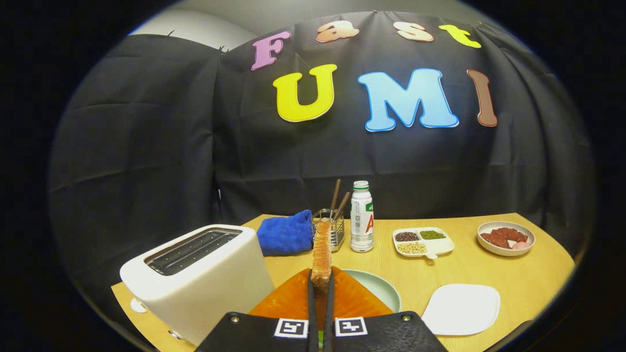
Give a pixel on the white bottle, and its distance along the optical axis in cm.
361,216, 43 centimetres
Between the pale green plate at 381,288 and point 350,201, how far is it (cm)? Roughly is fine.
43 centimetres
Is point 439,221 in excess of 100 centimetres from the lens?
No
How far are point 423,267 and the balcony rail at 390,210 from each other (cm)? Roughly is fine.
Not visible
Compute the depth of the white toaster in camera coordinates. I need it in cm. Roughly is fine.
14 centimetres
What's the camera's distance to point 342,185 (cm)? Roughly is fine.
71 centimetres
